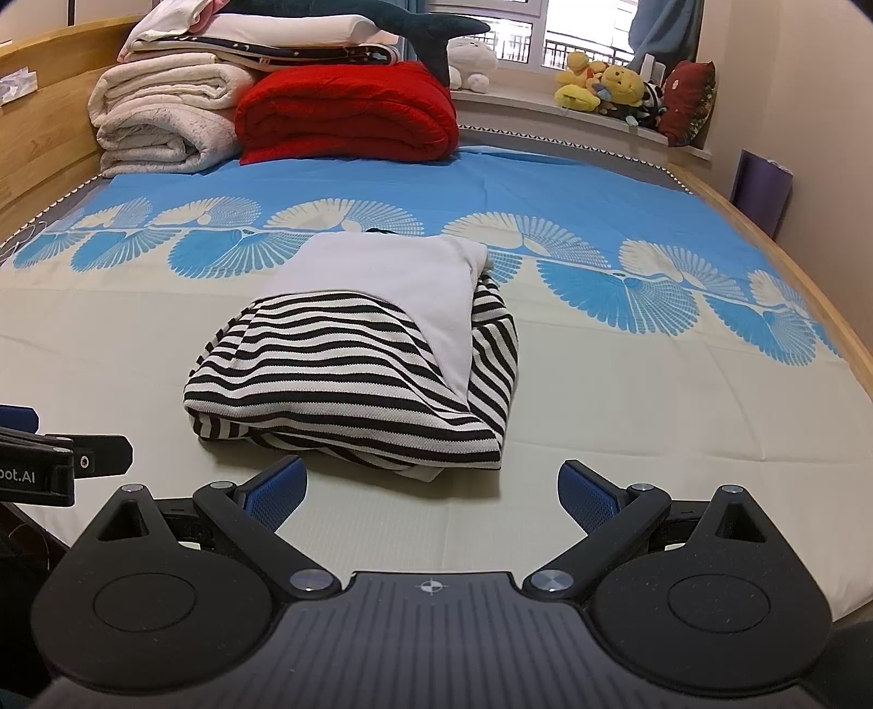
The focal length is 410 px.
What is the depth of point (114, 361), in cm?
38.1
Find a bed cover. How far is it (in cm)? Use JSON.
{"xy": [674, 365], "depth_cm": 43.5}
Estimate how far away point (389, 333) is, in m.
0.319
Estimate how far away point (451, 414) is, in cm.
28.6
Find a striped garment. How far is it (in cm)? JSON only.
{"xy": [338, 375], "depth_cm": 28.0}
